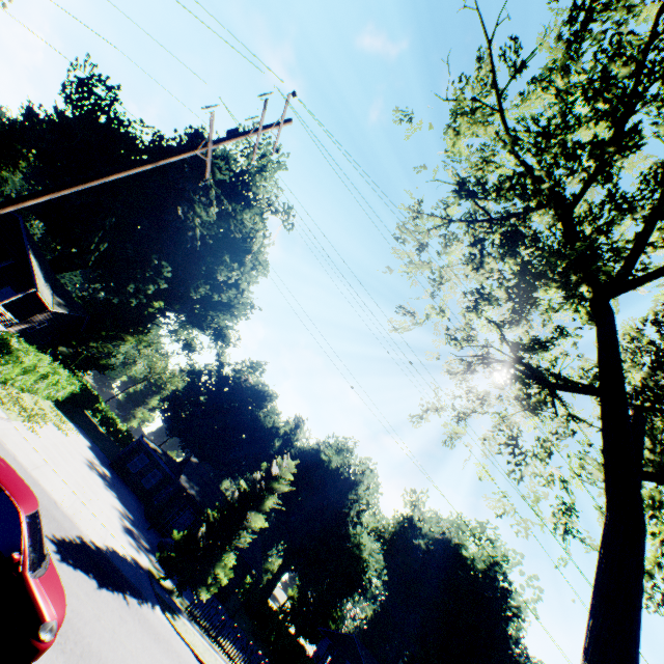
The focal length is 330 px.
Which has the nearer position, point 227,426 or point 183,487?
point 183,487

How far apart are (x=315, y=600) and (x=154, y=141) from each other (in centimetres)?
6986

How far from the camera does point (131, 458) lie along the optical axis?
104ft

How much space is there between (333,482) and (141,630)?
3148 cm

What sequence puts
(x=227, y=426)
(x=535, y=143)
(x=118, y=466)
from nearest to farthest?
(x=535, y=143)
(x=118, y=466)
(x=227, y=426)

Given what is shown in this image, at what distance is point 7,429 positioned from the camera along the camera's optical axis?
14266 mm

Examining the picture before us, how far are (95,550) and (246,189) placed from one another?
122 feet

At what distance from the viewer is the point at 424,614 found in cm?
5391

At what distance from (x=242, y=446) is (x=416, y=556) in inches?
1583

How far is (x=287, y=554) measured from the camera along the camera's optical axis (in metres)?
42.6

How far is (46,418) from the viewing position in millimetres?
21656

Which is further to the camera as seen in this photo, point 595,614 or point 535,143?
point 535,143

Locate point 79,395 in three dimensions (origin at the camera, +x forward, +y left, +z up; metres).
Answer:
(35.94, 27.35, -6.91)

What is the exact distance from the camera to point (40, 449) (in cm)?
1641

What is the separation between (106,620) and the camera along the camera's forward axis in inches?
385

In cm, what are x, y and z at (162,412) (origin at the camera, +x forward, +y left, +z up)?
(5312, 2714, -1287)

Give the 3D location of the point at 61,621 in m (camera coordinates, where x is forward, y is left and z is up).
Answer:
(6.11, 4.97, -5.33)

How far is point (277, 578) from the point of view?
41.2 metres

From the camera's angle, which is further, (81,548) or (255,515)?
(255,515)

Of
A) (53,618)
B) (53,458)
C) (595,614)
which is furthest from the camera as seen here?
(53,458)

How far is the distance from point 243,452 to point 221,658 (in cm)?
3947

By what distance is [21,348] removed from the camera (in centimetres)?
1695

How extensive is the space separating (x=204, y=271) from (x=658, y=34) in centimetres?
4173
